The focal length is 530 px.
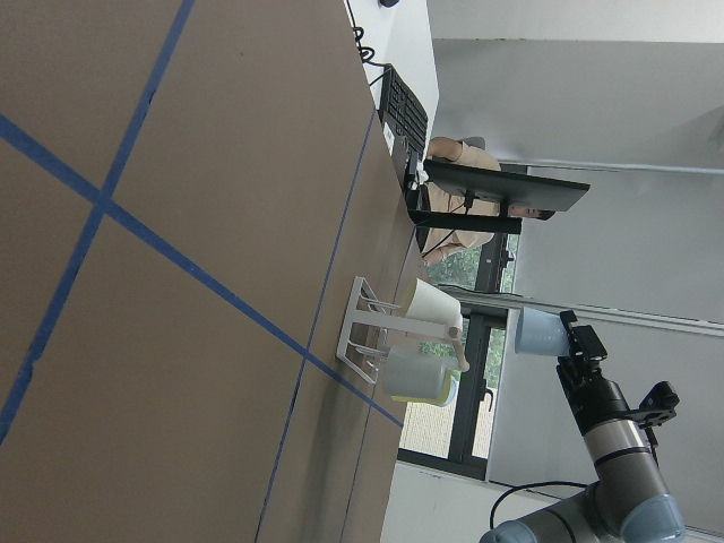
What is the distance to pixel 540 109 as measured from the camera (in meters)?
2.575

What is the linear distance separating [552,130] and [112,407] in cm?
274.9

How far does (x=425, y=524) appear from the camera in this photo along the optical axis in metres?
2.242

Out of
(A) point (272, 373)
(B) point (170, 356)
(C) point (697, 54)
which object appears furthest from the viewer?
(C) point (697, 54)

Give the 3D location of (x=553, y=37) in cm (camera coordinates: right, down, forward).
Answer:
(78.6, -97.4, 216.0)

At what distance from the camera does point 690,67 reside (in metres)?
2.134

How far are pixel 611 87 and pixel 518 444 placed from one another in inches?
66.96

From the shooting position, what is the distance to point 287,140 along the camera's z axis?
21.65 inches

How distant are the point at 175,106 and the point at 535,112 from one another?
253.4 centimetres

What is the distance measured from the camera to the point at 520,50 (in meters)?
2.250

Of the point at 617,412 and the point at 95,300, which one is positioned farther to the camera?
the point at 617,412

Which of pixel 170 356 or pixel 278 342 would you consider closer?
pixel 170 356

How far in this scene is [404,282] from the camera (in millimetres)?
1176

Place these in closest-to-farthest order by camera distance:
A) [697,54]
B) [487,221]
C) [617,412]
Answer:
[617,412]
[487,221]
[697,54]

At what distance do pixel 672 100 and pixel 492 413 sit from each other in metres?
1.674

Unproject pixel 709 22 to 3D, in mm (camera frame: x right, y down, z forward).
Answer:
(1348, -981, 2024)

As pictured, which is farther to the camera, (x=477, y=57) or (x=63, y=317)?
(x=477, y=57)

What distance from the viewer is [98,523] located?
357 mm

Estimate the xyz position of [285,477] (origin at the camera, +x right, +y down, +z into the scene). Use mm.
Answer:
(-97, 258, 666)

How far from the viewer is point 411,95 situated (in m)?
1.359

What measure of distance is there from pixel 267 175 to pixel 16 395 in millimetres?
300

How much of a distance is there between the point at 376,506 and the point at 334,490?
0.368 metres

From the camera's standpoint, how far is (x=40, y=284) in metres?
0.290
